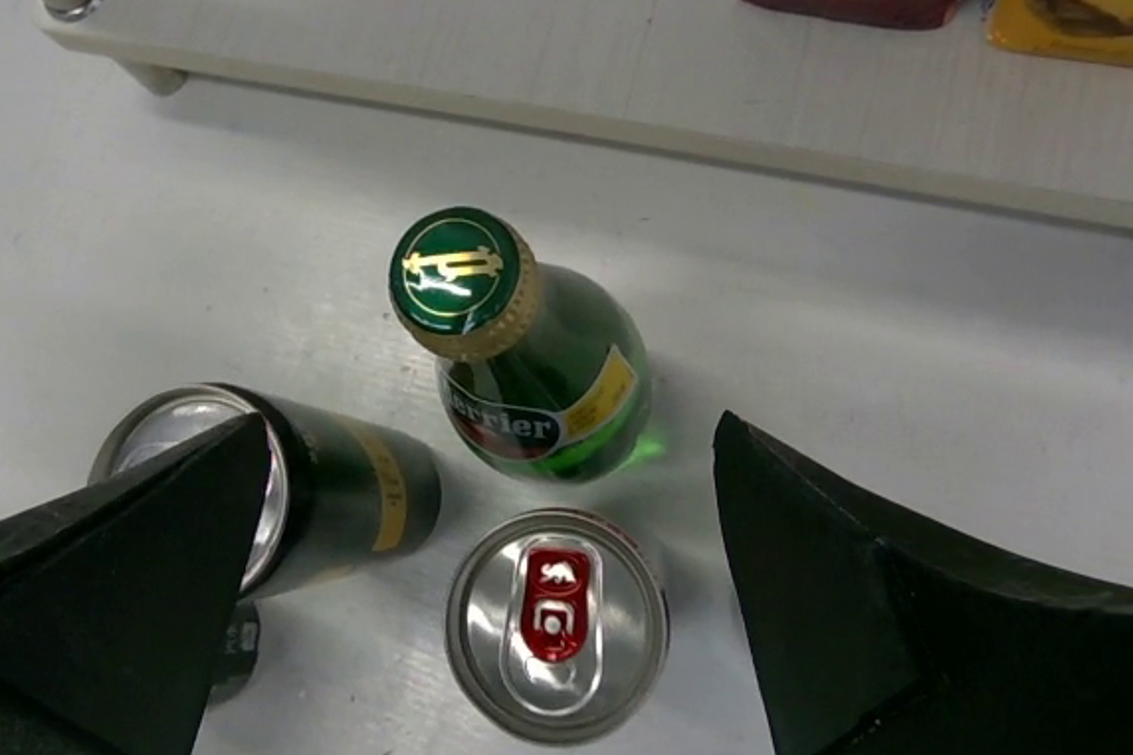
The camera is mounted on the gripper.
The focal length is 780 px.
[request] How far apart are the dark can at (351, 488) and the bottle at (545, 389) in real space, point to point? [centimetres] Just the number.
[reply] 7.1
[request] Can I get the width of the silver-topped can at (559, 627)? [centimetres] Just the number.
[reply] 5.2
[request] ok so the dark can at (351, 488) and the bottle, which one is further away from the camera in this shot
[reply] dark can
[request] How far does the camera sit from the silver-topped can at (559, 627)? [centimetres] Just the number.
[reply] 17.6
